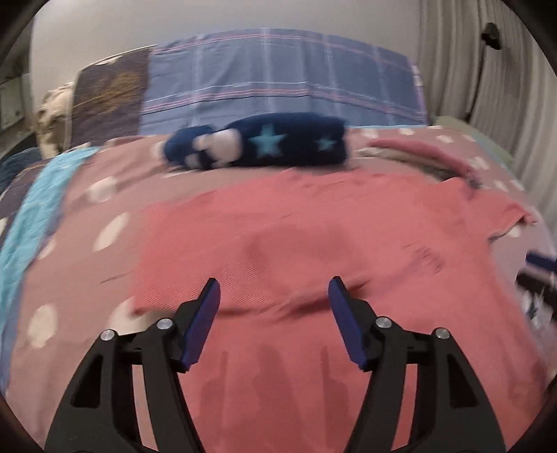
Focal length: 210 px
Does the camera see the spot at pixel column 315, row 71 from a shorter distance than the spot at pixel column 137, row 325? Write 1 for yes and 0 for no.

0

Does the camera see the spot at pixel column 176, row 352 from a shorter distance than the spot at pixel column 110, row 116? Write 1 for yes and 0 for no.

1

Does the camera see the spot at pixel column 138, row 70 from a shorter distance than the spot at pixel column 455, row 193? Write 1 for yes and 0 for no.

0

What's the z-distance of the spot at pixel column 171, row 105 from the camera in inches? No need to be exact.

About 28 inches.

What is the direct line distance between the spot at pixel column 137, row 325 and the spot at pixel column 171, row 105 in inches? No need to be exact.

About 34 inches.

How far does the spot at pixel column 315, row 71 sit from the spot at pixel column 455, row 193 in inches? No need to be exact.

About 32 inches.

